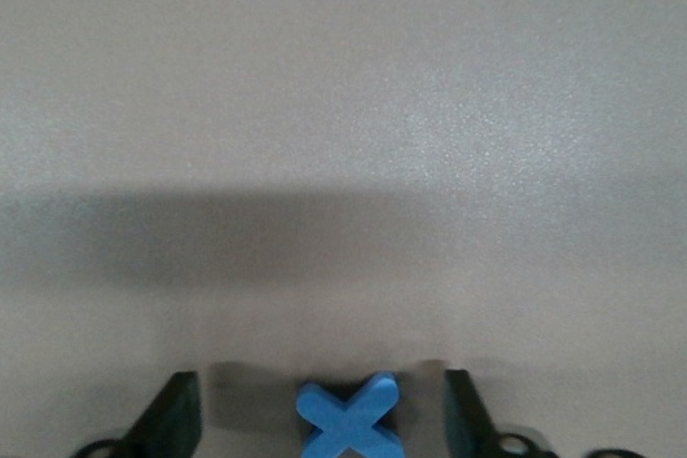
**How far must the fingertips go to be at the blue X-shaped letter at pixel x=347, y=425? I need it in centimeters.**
approx 1.8 cm

